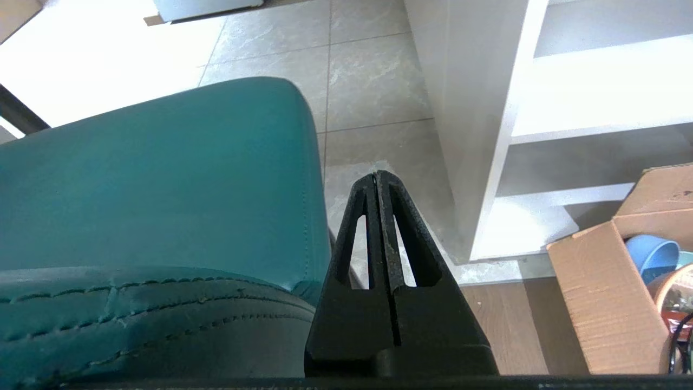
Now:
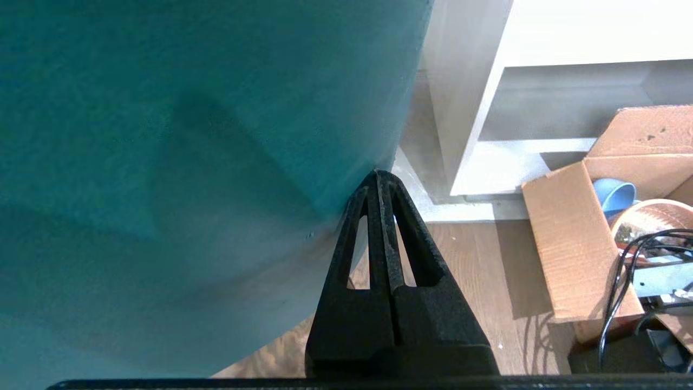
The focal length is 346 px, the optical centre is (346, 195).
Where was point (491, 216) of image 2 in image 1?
[518, 275]
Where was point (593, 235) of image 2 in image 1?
[637, 306]
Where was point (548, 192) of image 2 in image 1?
[576, 254]
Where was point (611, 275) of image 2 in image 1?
[668, 358]
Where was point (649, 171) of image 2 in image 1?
[691, 227]
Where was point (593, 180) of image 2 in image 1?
[626, 239]
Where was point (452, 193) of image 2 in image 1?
[473, 252]
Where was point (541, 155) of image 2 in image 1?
[568, 209]
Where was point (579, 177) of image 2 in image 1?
[610, 237]
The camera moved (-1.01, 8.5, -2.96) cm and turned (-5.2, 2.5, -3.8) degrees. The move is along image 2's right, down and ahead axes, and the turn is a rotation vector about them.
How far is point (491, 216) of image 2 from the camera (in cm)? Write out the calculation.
In image 1: (518, 275)
Lens distortion: small
Corrected for the turn = (518, 275) rotated by (5.2, -2.5, 3.8) degrees = (492, 252)
Disparity in y = 252 - 216 = 36 px
Pixels from centre = 252 - 195 = 57 px
Depth = (focal length · move down - pixels from centre · move ahead) / disparity = (346 · 8.5 - 57 · (-2.96)) / 36 = (2941 - (-168.72)) / 36 = 3109.72 / 36 = 86.4 cm
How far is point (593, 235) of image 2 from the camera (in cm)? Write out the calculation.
In image 1: (637, 306)
Lens distortion: too large to triangulate
Depth by eye ≈ 60.2 cm
